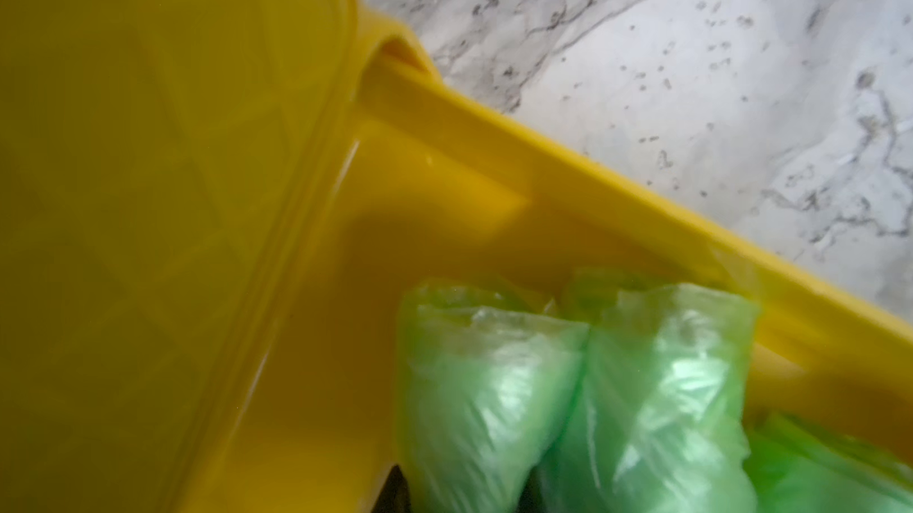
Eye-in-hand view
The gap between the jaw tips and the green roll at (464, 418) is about 34 mm.
